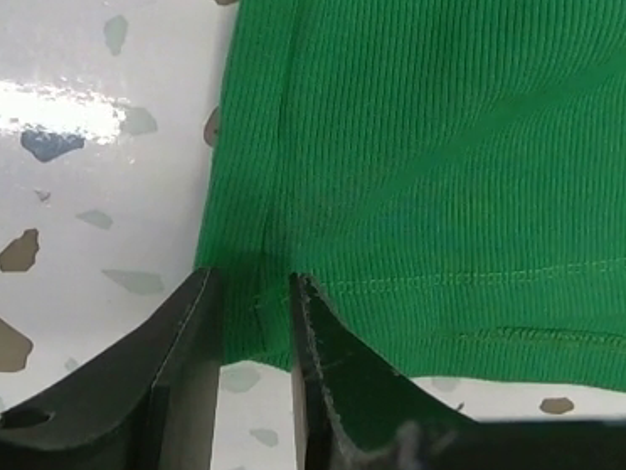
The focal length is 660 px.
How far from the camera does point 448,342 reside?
18.0 cm

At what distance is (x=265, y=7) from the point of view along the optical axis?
0.136 metres

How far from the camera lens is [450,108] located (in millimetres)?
145

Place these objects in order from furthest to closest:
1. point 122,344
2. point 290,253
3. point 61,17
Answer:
point 290,253 → point 61,17 → point 122,344

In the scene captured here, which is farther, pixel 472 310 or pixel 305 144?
pixel 472 310

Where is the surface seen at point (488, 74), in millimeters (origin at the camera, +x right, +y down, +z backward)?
(38, -35, -140)

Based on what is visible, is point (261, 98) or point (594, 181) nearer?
point (261, 98)

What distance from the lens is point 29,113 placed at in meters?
0.143

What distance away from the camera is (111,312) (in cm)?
16.5

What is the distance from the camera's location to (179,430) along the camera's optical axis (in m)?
0.094

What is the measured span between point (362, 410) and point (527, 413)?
135 mm

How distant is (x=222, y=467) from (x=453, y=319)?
0.077m

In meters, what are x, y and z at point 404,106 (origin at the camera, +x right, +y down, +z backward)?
(0.020, -0.029, -0.146)

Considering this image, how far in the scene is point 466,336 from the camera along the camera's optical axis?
0.181 m

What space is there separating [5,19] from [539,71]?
11.5cm

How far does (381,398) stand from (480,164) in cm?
9.3

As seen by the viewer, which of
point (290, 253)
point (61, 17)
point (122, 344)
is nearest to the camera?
point (122, 344)

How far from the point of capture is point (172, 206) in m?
0.156

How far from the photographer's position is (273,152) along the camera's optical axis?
148 millimetres

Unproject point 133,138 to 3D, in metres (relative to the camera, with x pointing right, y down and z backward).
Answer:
(-0.041, -0.022, -0.148)

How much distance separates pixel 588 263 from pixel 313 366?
110 mm

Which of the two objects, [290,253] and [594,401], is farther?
[594,401]

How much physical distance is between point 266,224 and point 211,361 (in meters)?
0.034
